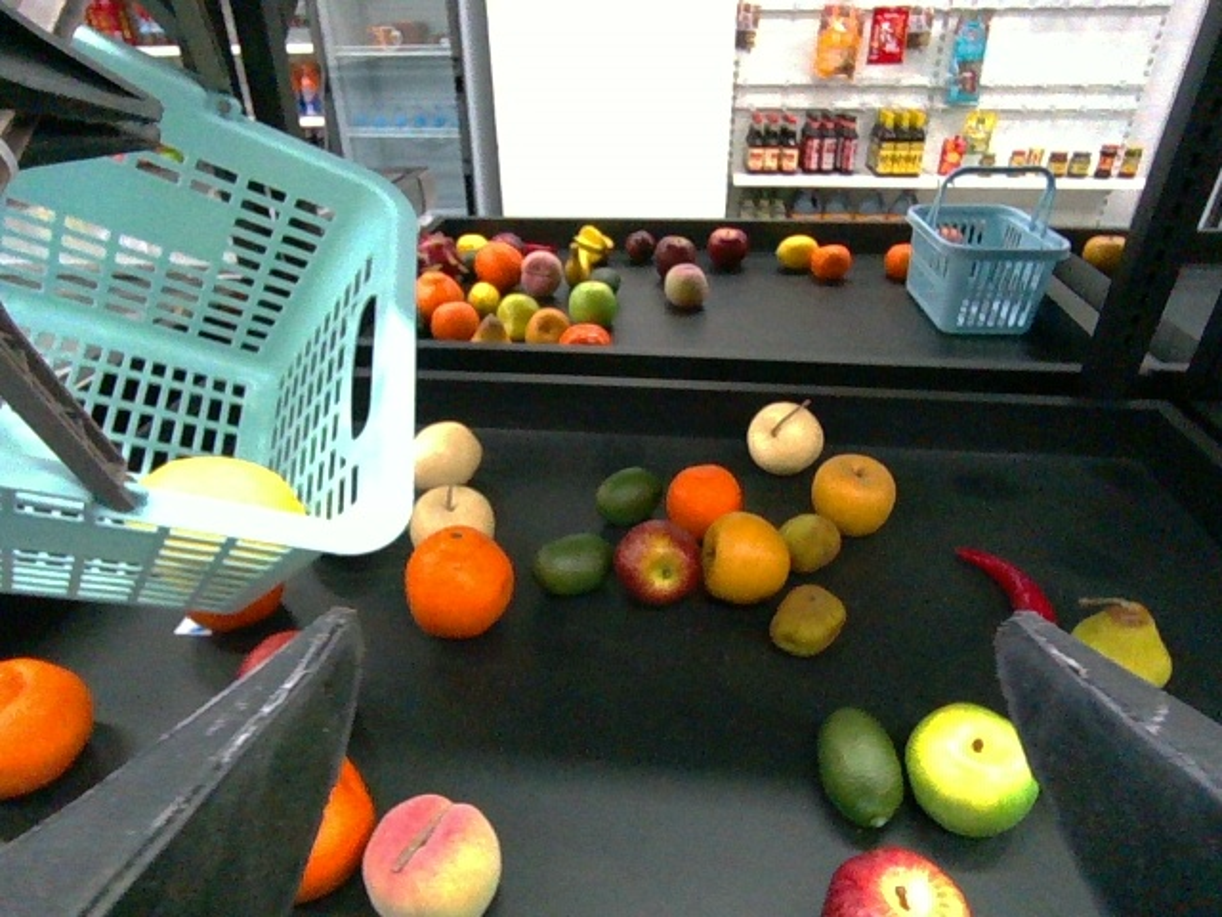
Along the viewing direction, how far away is the red apple at column 655, row 558? Round it. -> 70 centimeters.
How far away from the viewer does the green apple at column 965, row 759 sit? Round it. -> 52 centimeters.
Teleop here, how wide is the red apple at column 655, row 558 so I can set the jaws? Round it. -> 8 centimeters.
Roughly how far is the green apple at column 965, row 759 from the red chilli at column 1024, row 593 in the actual scene? Round it. -> 24 centimeters.
